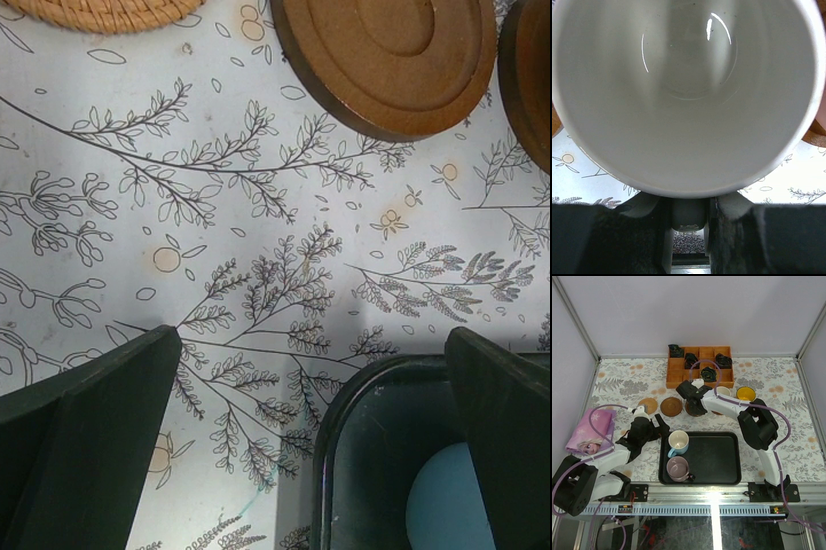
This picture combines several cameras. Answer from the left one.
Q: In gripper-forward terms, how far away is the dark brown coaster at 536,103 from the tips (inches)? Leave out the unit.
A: 5.0
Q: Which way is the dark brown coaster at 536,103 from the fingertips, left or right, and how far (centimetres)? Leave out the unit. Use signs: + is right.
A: +11.1
